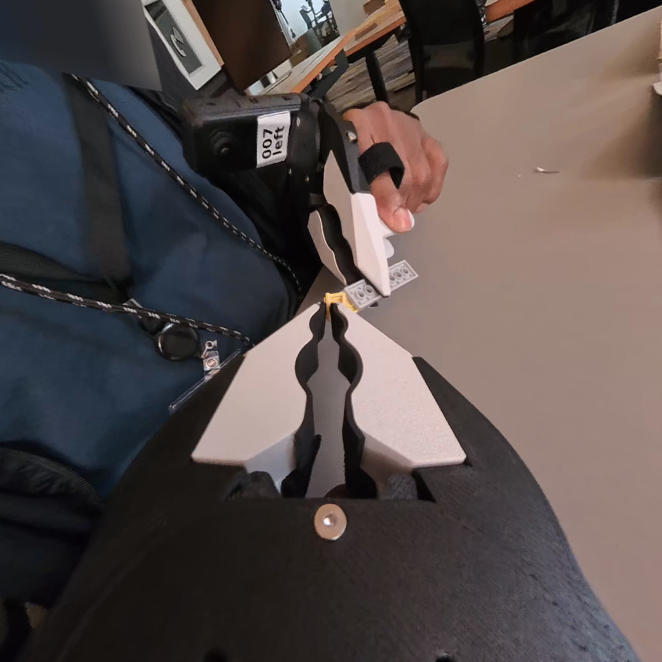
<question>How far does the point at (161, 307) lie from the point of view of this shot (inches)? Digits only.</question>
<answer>9.0</answer>
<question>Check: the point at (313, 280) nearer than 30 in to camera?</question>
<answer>Yes</answer>
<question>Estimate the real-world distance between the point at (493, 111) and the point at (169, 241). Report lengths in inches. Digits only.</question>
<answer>17.1</answer>
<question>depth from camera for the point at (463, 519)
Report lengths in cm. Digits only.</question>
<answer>5.1</answer>
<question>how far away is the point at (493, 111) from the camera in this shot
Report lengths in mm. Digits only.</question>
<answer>369</answer>
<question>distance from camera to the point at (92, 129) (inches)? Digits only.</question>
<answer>7.9</answer>
